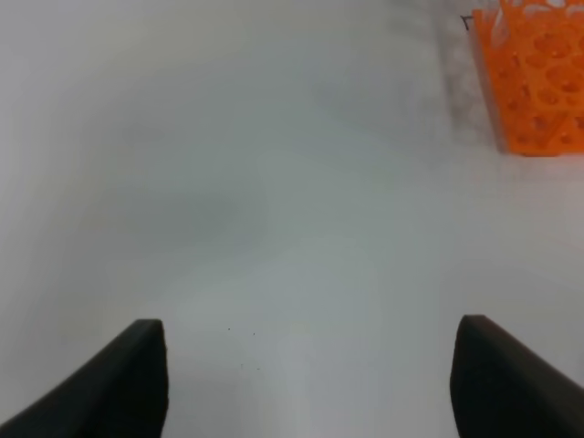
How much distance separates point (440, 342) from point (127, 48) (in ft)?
1.132

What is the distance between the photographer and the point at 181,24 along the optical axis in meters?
0.490

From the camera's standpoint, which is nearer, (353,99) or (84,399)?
(84,399)

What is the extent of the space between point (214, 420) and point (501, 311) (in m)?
0.201

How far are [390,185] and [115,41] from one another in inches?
10.39

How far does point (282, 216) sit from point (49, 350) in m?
0.175

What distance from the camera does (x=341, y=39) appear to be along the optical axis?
49.2 centimetres

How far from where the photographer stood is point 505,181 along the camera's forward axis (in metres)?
0.429

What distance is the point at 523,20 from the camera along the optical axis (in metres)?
0.428

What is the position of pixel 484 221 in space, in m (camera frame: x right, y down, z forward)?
(0.139, -0.001, 0.411)

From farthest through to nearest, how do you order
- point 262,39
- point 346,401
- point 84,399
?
point 262,39, point 346,401, point 84,399

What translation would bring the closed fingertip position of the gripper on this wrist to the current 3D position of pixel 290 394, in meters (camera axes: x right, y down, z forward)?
(-0.007, 0.076, 0.218)

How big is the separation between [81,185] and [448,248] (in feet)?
0.885

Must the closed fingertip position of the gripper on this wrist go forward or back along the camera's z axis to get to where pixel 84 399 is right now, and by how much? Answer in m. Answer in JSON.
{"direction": "back", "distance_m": 0.036}

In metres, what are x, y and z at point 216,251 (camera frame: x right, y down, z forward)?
(-0.056, 0.020, 0.387)

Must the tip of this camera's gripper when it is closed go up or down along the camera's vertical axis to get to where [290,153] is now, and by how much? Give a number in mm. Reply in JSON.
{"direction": "up", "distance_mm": 84}

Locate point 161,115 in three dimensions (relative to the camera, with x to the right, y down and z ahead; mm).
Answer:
(-107, -85, 441)

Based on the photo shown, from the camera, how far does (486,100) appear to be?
467 mm

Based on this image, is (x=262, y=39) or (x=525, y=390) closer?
(x=525, y=390)

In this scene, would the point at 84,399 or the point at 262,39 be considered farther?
the point at 262,39

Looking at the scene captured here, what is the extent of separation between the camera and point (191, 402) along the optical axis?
0.337 m

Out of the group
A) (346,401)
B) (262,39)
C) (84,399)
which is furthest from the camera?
(262,39)

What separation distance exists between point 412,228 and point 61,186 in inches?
10.15

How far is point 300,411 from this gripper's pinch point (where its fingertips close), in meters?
0.230

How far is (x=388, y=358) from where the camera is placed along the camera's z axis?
14.06 inches

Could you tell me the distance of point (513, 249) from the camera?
1.315 ft

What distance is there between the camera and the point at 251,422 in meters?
0.333
